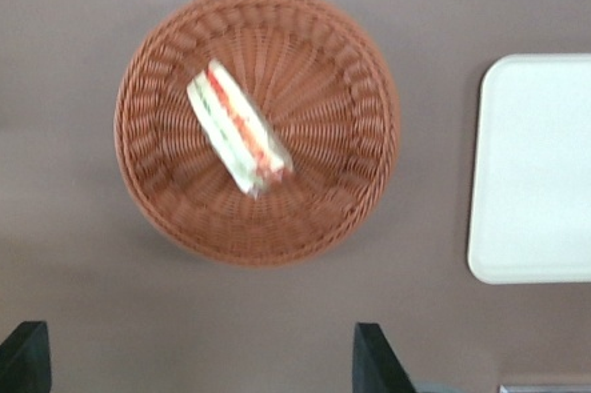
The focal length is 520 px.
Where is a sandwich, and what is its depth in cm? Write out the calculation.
Location: (238, 127)
Endpoints: (211, 145), (257, 112)
Size in pixels = sqrt((257 - 211)^2 + (145 - 112)^2) = 57 px
Real size: about 5.5 cm
Depth = focal length * real size / size in pixels = 520 * 5.5 / 57 = 50.2 cm
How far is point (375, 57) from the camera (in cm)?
51.3
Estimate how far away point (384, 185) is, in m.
0.54
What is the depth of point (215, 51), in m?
0.56
